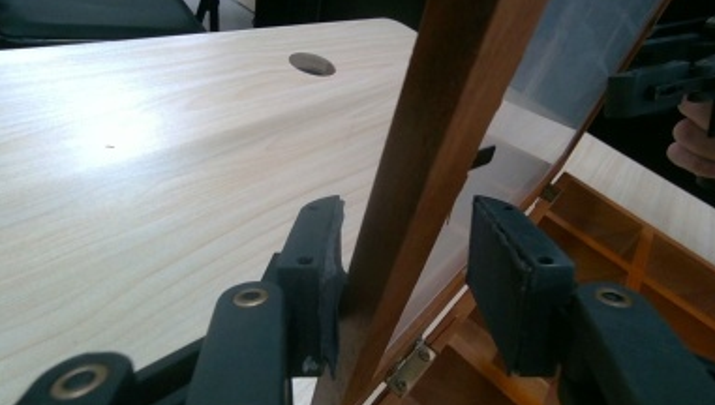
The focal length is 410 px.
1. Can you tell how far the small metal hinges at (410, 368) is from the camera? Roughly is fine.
15 centimeters.
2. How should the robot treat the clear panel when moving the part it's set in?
Gently, without pressing on it
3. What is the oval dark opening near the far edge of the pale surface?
A hole in the tabletop
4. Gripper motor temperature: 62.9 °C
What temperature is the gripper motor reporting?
The gripper motor is reporting 62.9 °C.
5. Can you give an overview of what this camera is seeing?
A dark two-fingered gripper is positioned around the edge of a wooden box's raised lid, which has a clear panel. The box has divided compartments and sits on a light wood-grain table. Part of another dark gripper and some human fingers show at the right, with a dark seat at the upper left.
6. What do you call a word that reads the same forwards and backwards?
A palindrome
